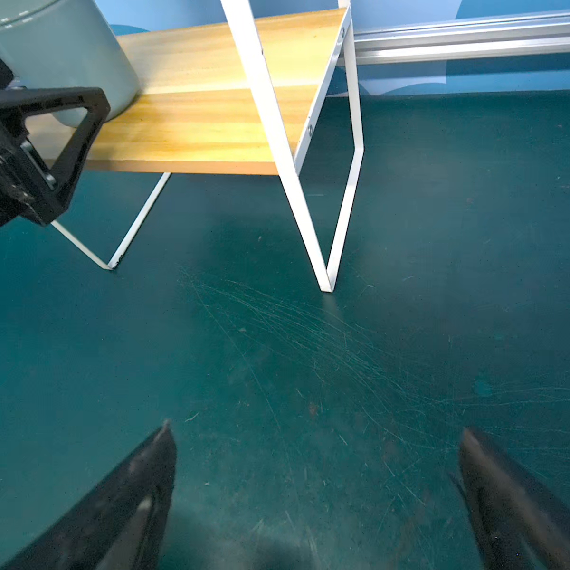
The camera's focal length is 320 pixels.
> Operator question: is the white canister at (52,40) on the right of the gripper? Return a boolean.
false
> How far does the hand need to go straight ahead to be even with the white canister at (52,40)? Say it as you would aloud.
nineteen centimetres
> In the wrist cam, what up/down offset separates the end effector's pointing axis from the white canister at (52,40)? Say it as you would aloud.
twelve centimetres up
